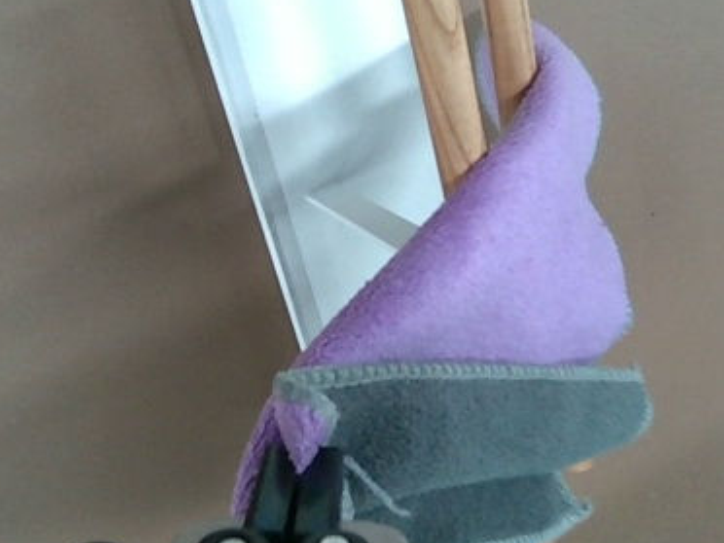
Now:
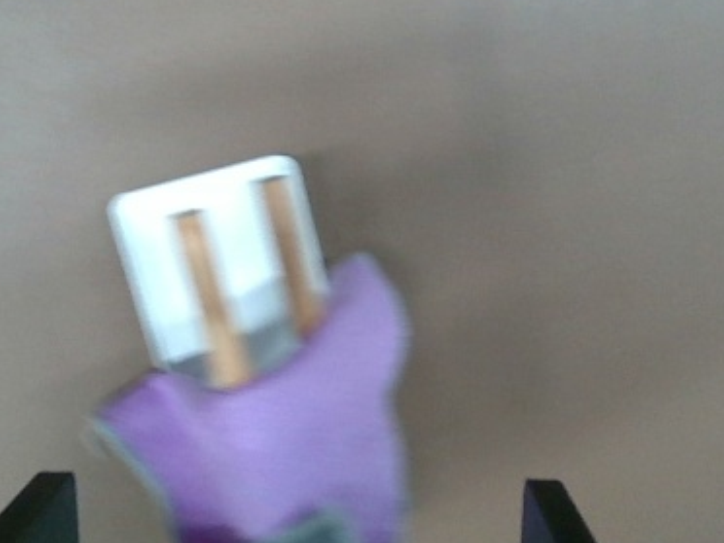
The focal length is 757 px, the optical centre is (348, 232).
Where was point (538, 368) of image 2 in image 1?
[675, 170]
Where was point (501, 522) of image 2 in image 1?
[626, 353]
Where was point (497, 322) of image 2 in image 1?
[637, 112]
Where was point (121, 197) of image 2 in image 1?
out of view
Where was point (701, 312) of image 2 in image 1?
out of view
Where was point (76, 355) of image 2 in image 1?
[135, 169]
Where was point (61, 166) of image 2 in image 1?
out of view
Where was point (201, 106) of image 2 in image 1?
out of view
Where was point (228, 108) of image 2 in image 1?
out of view
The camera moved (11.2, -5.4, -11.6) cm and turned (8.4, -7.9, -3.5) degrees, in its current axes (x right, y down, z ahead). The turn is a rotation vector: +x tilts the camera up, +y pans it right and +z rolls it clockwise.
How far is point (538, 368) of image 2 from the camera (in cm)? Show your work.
Same point in image 1: (675, 170)
Lens distortion: small
With the camera's turn undone = (675, 170) rotated by (-8.4, 7.9, 3.5) degrees = (808, 306)
Shift in x = 808 - 538 = 270 px
Pixels from centre = 808 - 348 = 460 px
Depth = (focal length * move right - pixels from centre * move ahead) / shift = (757 * 11.2 - 460 * (-11.6)) / 270 = (8478.4 - (-5336)) / 270 = 13814.4 / 270 = 51.2 cm
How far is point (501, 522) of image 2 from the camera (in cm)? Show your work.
Same point in image 1: (626, 353)
Lens distortion: small
With the camera's turn undone = (626, 353) rotated by (-8.4, 7.9, 3.5) degrees = (753, 505)
Shift in x = 753 - 501 = 252 px
Pixels from centre = 753 - 348 = 405 px
Depth = (focal length * move right - pixels from centre * move ahead) / shift = (757 * 11.2 - 405 * (-11.6)) / 252 = (8478.4 - (-4698)) / 252 = 13176.4 / 252 = 52.3 cm
